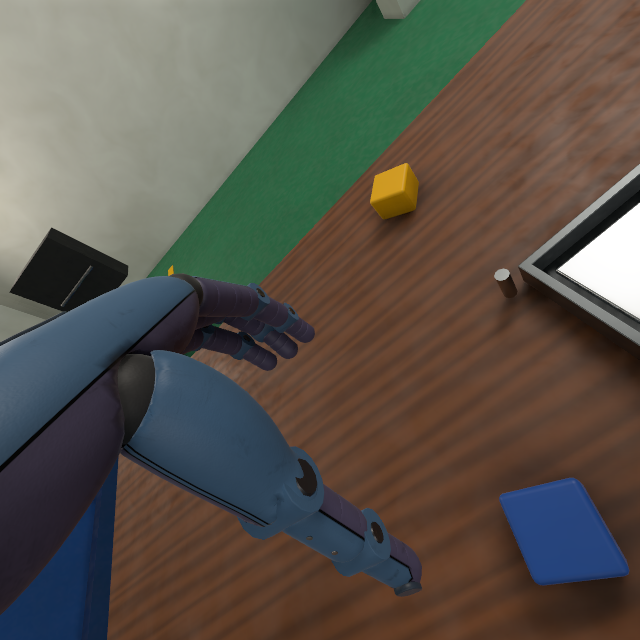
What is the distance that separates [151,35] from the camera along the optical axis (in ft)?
8.40

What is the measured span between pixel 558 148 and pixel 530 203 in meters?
0.07

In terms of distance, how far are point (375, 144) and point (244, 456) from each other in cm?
226.4

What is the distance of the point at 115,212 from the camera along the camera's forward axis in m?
3.24

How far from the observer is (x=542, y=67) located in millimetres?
396

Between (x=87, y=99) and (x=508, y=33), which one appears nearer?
(x=508, y=33)

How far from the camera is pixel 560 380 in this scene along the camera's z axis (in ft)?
0.86

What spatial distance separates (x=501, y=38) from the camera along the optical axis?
18.14 inches

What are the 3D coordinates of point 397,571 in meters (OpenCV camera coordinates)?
(0.028, 0.092, 0.120)

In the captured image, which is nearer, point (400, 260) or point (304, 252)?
point (400, 260)

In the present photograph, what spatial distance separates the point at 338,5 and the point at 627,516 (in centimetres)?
392.3

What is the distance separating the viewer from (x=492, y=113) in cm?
41.6

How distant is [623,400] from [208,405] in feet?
0.95

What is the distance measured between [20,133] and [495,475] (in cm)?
385.3

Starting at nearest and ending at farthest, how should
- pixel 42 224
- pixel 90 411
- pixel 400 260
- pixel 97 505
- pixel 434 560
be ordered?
pixel 90 411
pixel 434 560
pixel 400 260
pixel 97 505
pixel 42 224

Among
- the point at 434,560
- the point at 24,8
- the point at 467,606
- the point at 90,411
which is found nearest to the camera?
the point at 90,411

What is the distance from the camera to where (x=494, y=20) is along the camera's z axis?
5.878ft

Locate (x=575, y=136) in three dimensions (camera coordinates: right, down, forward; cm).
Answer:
(26.2, -18.8, 33.5)

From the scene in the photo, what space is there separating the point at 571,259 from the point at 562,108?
20.2 cm

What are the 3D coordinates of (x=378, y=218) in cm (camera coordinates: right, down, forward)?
(8.4, -14.6, 47.0)

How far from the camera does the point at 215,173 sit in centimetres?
335.5

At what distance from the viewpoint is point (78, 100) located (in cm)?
264.2

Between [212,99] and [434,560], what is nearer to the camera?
[434,560]
